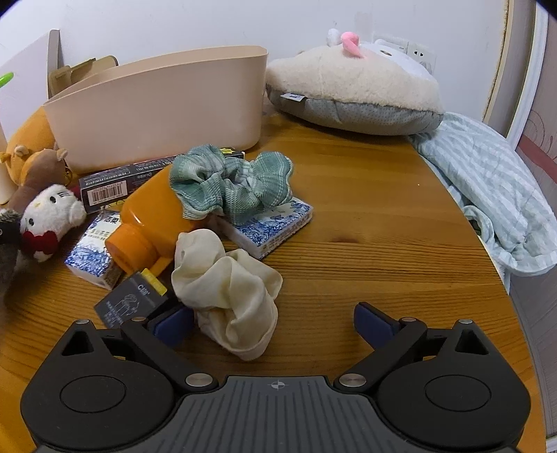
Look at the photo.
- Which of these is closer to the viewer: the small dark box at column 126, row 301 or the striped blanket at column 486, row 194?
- The small dark box is closer to the camera.
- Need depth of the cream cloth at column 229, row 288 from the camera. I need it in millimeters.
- Roughly 120 mm from the viewpoint.
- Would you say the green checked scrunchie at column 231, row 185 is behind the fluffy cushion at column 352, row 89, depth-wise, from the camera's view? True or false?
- false
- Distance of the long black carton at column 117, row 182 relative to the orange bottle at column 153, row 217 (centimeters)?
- About 6.0 cm.
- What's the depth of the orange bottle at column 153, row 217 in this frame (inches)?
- Depth: 6.1 in.
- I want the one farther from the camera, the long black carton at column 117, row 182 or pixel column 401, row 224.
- Pixel column 401, row 224.
